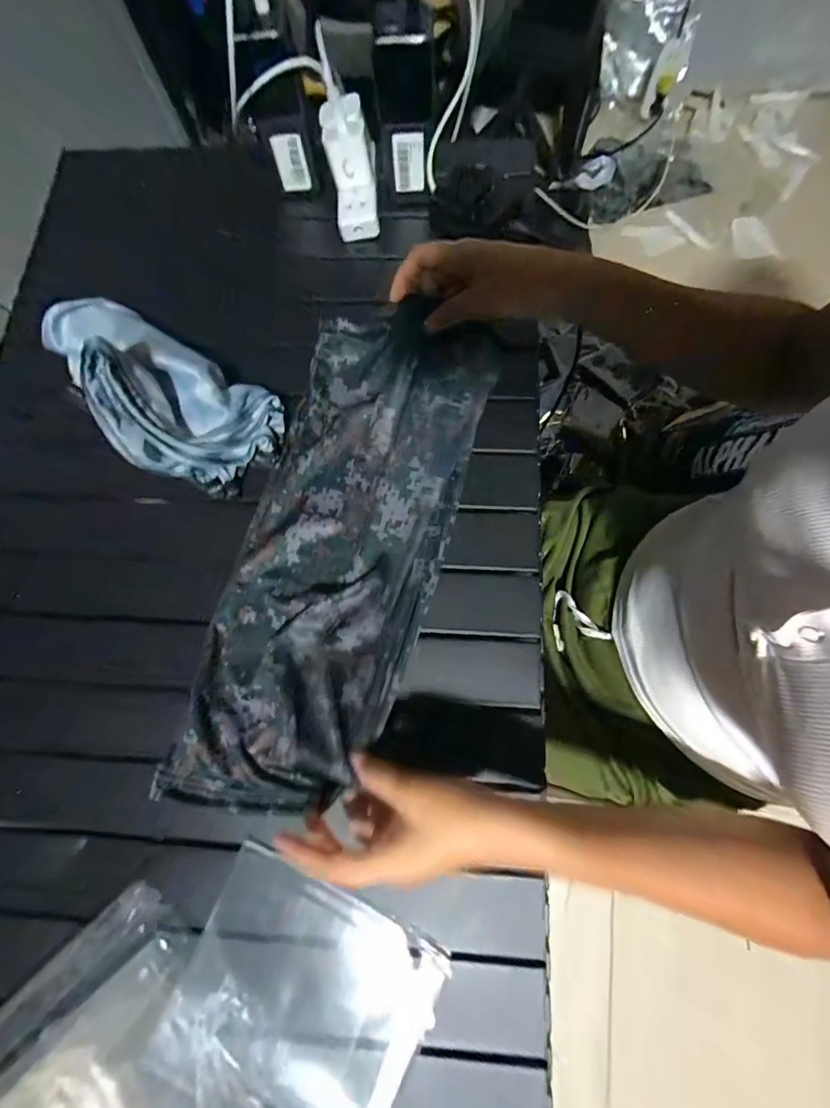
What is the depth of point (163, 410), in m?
0.31
